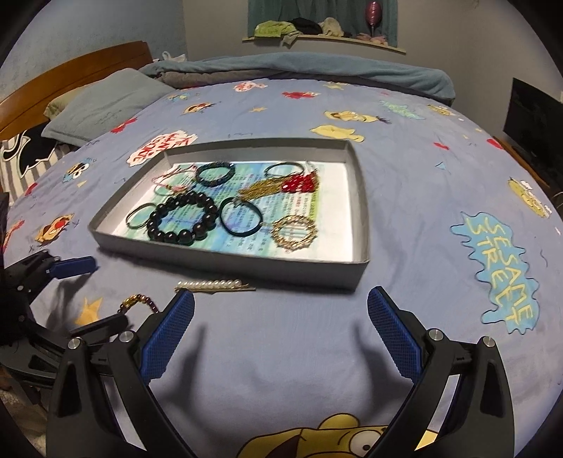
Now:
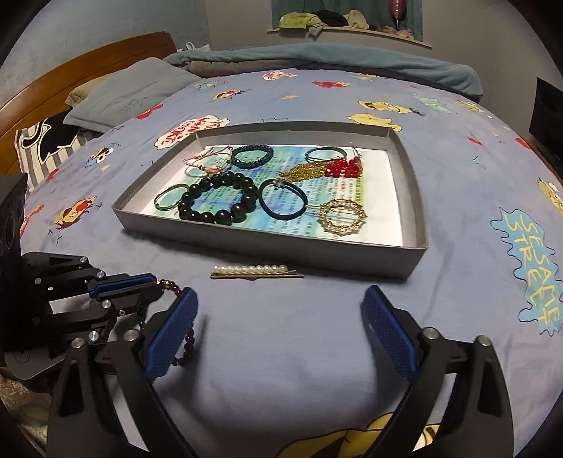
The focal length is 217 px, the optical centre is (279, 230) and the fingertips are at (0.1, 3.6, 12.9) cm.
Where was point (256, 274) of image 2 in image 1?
[214, 289]
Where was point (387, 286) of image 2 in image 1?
[335, 297]
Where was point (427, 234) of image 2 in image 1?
[370, 248]
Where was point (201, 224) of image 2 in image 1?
[164, 245]
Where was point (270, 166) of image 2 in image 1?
[231, 183]
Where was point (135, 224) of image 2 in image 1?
[109, 243]
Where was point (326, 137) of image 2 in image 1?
[286, 152]
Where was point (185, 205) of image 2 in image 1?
[153, 224]
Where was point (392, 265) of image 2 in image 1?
[337, 277]
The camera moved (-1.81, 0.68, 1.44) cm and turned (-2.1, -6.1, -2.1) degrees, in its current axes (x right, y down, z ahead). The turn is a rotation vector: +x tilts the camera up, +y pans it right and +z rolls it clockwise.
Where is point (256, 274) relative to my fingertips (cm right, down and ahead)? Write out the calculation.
Same point in image 1: (214, 289)
Lens distortion: too large to triangulate
Depth by eye ≈ 14.8 cm
Right of the camera = (x − centre x) × depth ÷ focal length = (256 − 279) × 14.8 ÷ 217 = -1.6 cm
Down from the camera = (y − centre y) × depth ÷ focal length = (274 − 230) × 14.8 ÷ 217 = 3.0 cm
Offset = (right, down, depth) − fingertips = (-1.6, 3.0, 14.8) − (0.1, 3.6, 12.9) = (-1.7, -0.6, 1.9) cm
Between the fingers? no
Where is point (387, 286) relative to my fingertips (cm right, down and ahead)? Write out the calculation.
Same point in image 1: (335, 297)
Lens distortion: too large to triangulate
Depth by eye ≈ 12.7 cm
Right of the camera ≈ 7.2 cm
Down from the camera ≈ 3.7 cm
Offset = (right, down, depth) − fingertips = (7.2, 3.7, 12.7) − (0.1, 3.6, 12.9) = (7.1, 0.1, -0.2) cm
Between the fingers? no
